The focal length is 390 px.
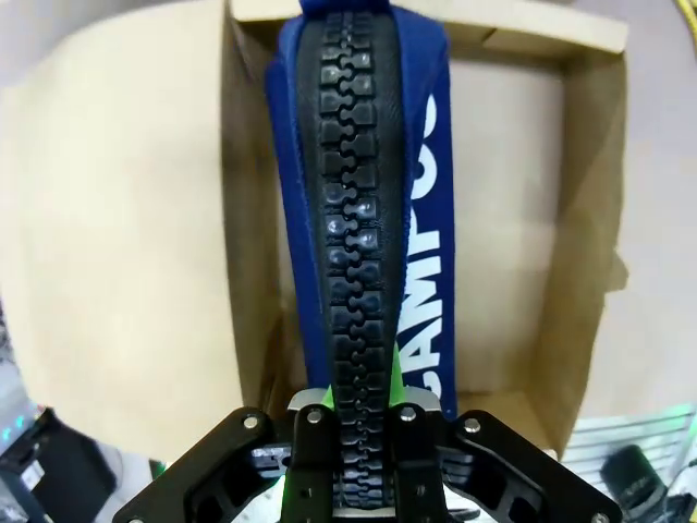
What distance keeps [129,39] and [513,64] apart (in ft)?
0.72

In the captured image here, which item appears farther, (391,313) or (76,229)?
(76,229)

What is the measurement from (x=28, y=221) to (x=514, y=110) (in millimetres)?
315

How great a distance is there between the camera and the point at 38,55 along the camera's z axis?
0.23 meters

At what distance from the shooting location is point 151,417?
0.666 ft

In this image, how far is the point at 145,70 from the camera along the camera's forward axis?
149mm

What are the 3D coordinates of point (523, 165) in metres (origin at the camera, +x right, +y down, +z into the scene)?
(0.111, -0.066, 0.231)

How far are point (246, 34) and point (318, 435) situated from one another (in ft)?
0.56

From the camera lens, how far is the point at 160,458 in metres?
0.21

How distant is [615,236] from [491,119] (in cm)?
10.6

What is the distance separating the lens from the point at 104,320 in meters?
0.19

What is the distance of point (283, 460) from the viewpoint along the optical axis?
0.333 ft

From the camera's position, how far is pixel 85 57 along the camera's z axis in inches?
5.93

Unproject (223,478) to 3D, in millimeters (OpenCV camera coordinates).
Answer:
(-33, 56, 92)

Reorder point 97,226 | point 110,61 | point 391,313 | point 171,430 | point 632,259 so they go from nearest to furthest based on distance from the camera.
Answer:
1. point 391,313
2. point 110,61
3. point 97,226
4. point 171,430
5. point 632,259

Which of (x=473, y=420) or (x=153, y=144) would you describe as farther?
(x=153, y=144)

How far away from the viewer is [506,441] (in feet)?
0.31

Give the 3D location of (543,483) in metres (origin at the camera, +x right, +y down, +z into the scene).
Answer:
(0.049, 0.053, 0.080)

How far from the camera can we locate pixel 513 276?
25.2 cm

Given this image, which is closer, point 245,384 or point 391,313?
point 391,313

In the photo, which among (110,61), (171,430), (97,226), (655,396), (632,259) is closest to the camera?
(110,61)

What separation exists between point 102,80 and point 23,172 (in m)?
0.09

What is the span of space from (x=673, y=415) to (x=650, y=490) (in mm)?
127
